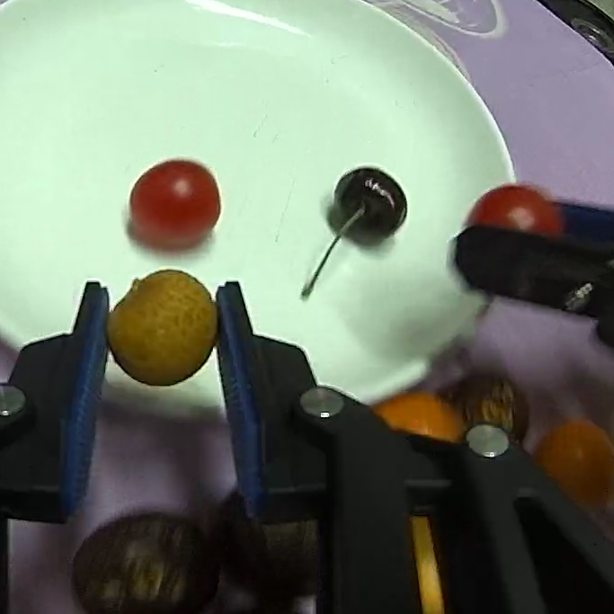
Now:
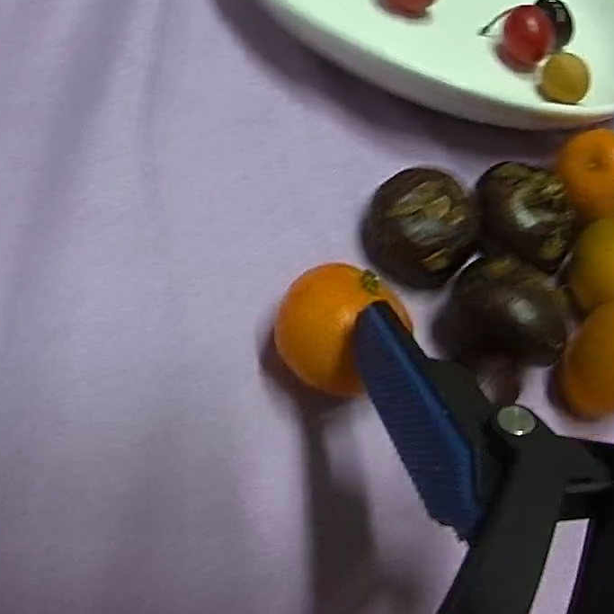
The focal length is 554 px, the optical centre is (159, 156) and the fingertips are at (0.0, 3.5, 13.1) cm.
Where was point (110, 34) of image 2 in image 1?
out of view
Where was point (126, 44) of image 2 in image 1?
out of view
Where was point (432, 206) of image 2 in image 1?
[146, 578]
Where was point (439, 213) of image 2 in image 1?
[154, 585]
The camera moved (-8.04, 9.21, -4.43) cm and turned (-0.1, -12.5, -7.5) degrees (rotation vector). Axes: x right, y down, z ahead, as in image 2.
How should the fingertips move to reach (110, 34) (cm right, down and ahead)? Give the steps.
Match in image 1: out of view, so can't triangulate
Depth ≈ 25.4 cm
Right of the camera = (x - centre x) × depth / focal length = (110 - 159) × 25.4 / 554 = -2.2 cm
Down from the camera = (y - centre y) × depth / focal length = (34 - 156) × 25.4 / 554 = -5.6 cm
From the fingertips = (right, down, depth) - fingertips = (-2.2, -5.6, 25.4) - (0.0, 3.5, 13.1) = (-2.2, -9.1, 12.3) cm
Is that point where the fingertips would close? no
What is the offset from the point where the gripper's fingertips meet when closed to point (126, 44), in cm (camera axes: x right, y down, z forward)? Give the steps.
Match in image 1: out of view, so can't triangulate
Depth ≈ 24.7 cm
Right of the camera = (x - centre x) × depth / focal length = (126 - 159) × 24.7 / 554 = -1.5 cm
Down from the camera = (y - centre y) × depth / focal length = (44 - 156) × 24.7 / 554 = -5.0 cm
From the fingertips = (right, down, depth) - fingertips = (-1.5, -5.0, 24.7) - (0.0, 3.5, 13.1) = (-1.5, -8.5, 11.6) cm
Is that point where the fingertips would close? no
